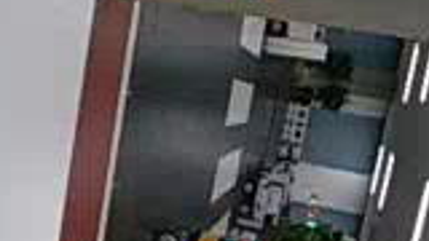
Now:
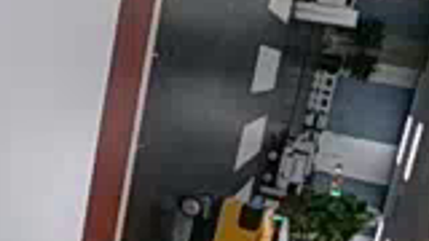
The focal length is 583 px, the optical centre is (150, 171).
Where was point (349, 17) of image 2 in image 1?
[319, 51]
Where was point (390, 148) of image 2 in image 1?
[363, 178]
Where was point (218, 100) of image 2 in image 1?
[193, 133]
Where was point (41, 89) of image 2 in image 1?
[7, 145]
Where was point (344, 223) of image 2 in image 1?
out of view
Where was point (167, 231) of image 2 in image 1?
out of view
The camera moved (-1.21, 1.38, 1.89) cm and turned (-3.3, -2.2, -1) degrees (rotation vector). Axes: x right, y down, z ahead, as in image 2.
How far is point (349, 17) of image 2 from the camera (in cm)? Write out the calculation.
In image 1: (319, 51)
Lens distortion: small
With the camera's turn undone = (319, 51) rotated by (3.3, 2.2, 1) degrees = (348, 17)
Disparity in x = 348 - 349 = -1 px, too small to triangulate
Estimated depth ≈ 853.0 cm
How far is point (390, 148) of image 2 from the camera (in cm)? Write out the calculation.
In image 1: (363, 178)
Lens distortion: small
With the camera's turn undone = (363, 178) rotated by (3.3, 2.2, 1) degrees = (389, 148)
Disparity in x = 389 - 390 = -1 px, too small to triangulate
Estimated depth ≈ 1405.3 cm
